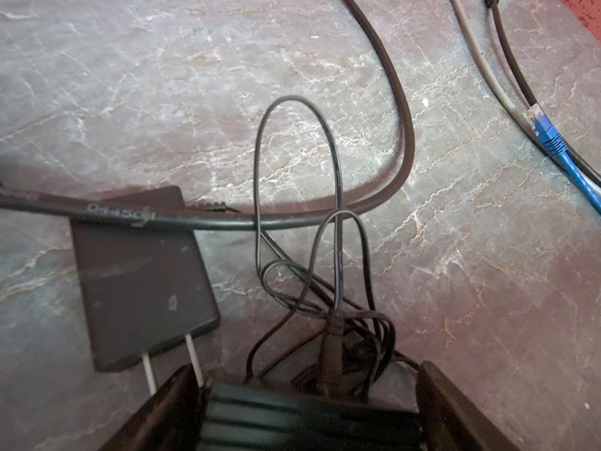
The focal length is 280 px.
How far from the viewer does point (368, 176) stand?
16.7cm

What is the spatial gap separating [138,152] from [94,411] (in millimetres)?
97

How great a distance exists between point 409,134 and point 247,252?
13.8 cm

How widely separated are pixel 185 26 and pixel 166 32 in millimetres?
14

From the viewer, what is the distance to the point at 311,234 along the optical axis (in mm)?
140

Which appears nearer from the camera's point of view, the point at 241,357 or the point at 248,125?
the point at 241,357

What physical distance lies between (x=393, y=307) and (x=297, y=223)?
2.42 inches

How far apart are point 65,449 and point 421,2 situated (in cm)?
40.7

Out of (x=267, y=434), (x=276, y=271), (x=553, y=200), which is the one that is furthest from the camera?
(x=553, y=200)

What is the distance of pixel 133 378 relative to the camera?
0.098m

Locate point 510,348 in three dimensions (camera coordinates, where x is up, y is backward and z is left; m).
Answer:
(-0.061, -0.146, -0.113)

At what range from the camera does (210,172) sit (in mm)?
138

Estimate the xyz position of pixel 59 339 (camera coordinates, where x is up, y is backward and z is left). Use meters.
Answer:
(-0.036, -0.096, 0.082)

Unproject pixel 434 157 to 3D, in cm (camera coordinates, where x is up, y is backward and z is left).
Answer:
(4.5, -19.2, -9.4)

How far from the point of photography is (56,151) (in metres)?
0.122

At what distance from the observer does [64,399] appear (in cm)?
9.1

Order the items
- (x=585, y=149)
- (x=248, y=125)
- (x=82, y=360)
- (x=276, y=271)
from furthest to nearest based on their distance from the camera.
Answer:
(x=585, y=149)
(x=248, y=125)
(x=276, y=271)
(x=82, y=360)

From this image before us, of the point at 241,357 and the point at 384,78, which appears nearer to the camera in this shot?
the point at 241,357

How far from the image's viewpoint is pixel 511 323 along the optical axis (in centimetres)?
15.3

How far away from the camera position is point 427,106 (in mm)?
214

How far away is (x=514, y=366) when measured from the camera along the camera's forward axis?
14.2cm

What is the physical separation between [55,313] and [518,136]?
325 mm
